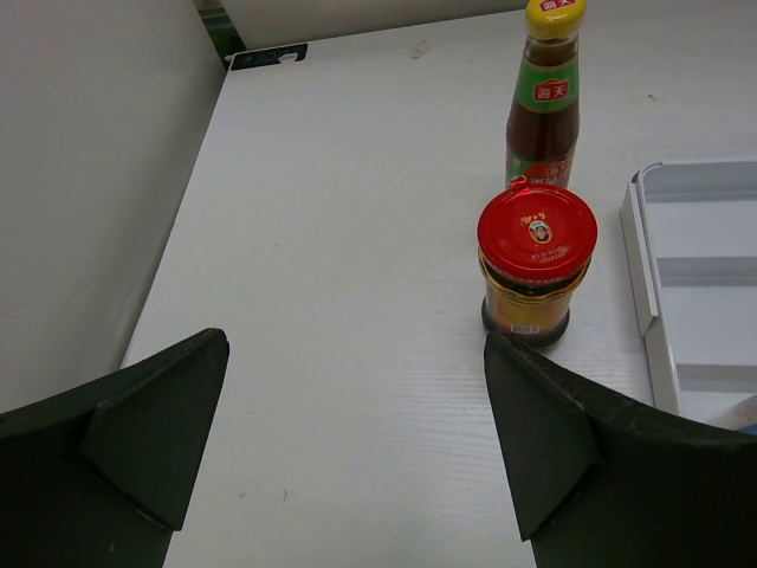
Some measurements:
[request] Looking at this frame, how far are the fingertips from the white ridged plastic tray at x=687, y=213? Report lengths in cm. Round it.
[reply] 36 cm
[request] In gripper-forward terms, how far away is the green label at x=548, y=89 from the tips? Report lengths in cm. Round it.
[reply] 21 cm
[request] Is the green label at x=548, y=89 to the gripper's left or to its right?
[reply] right
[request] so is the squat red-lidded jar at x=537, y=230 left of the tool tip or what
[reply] no
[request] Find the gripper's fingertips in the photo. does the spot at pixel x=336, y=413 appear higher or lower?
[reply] lower
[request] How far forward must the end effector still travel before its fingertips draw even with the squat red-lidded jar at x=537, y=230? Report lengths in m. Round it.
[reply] 0.11 m
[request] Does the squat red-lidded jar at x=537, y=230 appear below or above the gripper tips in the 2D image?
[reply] above
